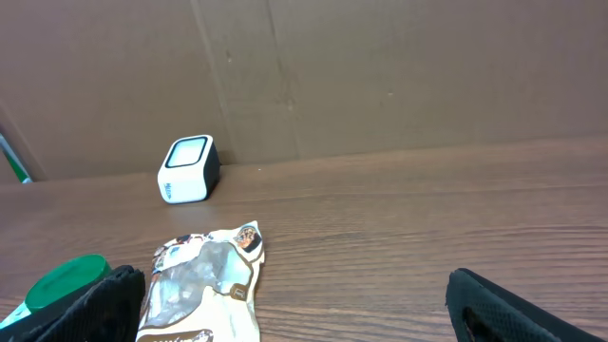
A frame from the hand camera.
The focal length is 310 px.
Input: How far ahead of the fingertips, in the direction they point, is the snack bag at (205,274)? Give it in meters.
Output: 0.190 m.
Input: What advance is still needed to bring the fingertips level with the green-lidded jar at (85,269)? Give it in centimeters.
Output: 15.4 cm.
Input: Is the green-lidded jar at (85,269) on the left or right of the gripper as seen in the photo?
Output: Left.
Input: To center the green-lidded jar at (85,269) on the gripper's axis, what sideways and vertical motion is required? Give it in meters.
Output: Left 0.208 m; down 0.138 m.
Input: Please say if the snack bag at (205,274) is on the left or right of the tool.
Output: Left.
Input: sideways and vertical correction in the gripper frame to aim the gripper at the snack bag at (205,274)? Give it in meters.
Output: Left 0.108 m; down 0.176 m.
